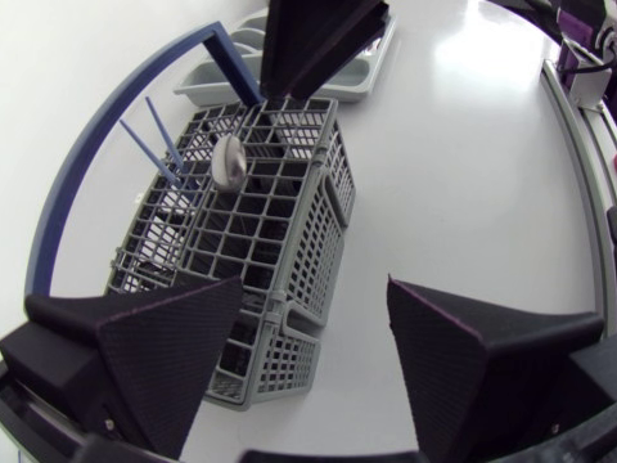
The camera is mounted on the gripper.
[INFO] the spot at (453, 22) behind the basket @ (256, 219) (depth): 9.9 inches
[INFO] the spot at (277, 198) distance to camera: 6.9 inches
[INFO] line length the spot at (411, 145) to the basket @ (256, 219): 8.8 inches
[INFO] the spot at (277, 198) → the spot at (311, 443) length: 8.1 inches
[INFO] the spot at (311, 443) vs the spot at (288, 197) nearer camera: the spot at (288, 197)
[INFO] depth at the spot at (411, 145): 12.3 inches
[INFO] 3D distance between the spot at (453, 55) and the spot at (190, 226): 18.3 inches
